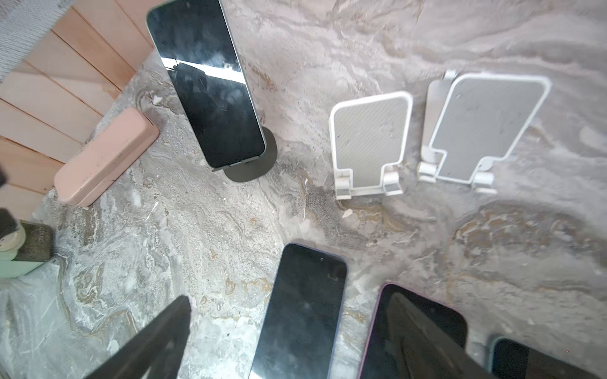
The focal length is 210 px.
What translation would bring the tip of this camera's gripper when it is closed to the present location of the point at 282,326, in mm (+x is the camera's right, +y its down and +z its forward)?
(-5, 82, 117)

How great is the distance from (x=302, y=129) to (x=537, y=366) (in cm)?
29.5

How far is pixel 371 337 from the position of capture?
193 millimetres

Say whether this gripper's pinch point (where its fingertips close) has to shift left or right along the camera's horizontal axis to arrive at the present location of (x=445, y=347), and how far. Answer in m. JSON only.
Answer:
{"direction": "right", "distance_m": 0.048}

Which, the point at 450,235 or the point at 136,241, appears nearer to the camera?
the point at 450,235

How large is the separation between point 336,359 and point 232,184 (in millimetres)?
217

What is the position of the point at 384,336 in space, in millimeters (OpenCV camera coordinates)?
(86, 128, 190)

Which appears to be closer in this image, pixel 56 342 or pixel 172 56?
pixel 172 56

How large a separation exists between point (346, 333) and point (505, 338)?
12.4 centimetres

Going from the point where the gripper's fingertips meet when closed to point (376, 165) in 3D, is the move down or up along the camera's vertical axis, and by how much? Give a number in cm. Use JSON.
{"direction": "up", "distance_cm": 6.8}

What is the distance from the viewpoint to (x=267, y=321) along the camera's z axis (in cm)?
21.6

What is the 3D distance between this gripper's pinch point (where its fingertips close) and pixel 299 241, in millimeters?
151

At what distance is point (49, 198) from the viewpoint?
365mm

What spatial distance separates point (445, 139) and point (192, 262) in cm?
30.7

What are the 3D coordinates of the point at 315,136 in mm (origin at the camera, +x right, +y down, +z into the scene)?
(36, -61, 288)

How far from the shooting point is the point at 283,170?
28.1 centimetres

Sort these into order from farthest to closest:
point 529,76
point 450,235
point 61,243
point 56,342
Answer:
point 61,243 → point 56,342 → point 450,235 → point 529,76

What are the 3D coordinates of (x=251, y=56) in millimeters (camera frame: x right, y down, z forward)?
(-65, -211, 373)

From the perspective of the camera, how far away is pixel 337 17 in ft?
1.18

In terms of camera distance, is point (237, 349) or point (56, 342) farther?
point (56, 342)

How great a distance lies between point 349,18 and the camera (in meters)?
0.35

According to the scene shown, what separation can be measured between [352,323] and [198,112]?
0.824 ft

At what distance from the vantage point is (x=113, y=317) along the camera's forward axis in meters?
0.26

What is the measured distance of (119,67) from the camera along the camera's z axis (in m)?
0.48

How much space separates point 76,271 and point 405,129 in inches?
17.48

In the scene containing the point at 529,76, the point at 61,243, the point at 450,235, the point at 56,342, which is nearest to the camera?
the point at 529,76

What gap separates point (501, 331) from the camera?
0.18 m
